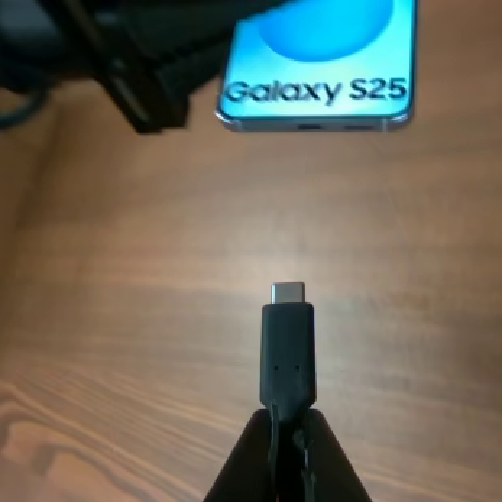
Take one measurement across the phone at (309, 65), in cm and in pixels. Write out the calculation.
Actual size ~ 6.9 cm
Edge pixels: (226, 65), (414, 65)
Size in pixels = 414 - 226 = 188 px
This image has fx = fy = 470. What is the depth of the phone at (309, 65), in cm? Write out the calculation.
Depth = focal length * actual size / size in pixels = 470 * 6.9 / 188 = 17.2 cm
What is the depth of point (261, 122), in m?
0.167
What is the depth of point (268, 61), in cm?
17.4
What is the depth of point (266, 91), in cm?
16.9
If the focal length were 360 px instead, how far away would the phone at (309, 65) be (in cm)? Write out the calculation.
Depth = focal length * actual size / size in pixels = 360 * 6.9 / 188 = 13.2 cm
